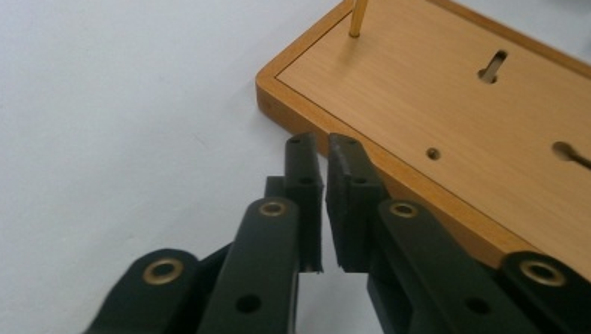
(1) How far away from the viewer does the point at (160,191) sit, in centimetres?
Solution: 14.5 centimetres
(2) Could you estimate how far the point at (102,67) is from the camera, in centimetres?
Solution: 17.8 centimetres
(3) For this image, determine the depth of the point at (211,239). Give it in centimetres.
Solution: 13.6 centimetres
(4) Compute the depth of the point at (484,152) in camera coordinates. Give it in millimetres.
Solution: 135 millimetres
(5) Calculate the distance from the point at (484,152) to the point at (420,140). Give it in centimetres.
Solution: 2.7 centimetres
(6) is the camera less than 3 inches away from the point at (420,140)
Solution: No
